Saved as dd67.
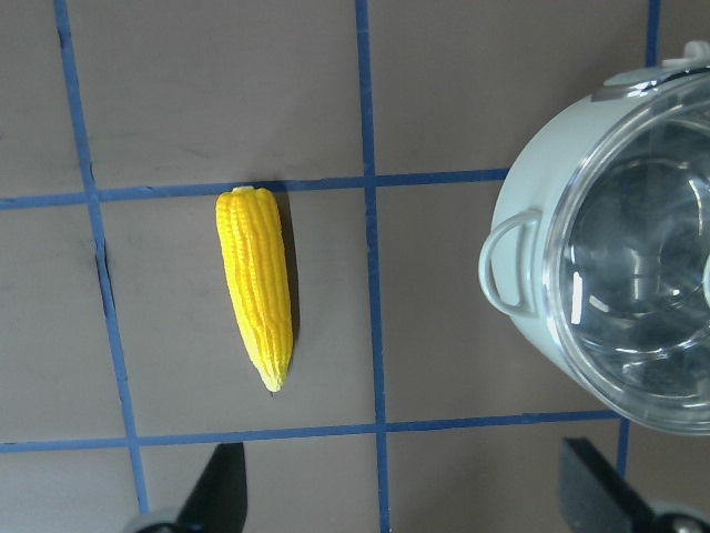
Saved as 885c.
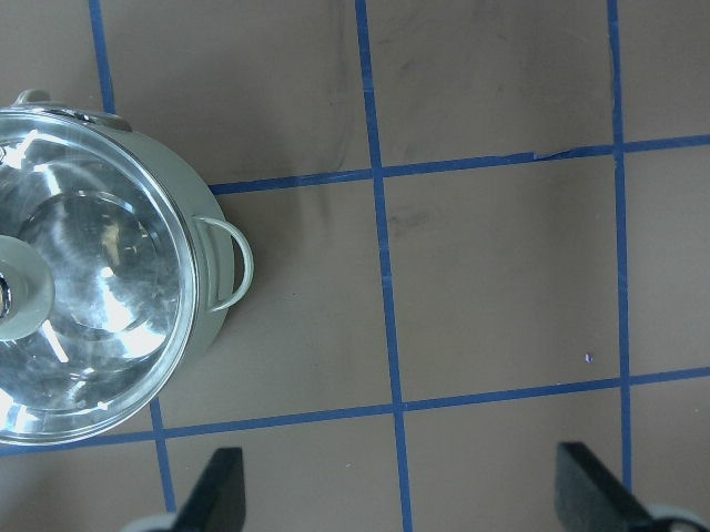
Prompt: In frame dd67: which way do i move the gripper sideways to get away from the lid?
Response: left

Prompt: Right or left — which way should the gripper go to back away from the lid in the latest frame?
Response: right

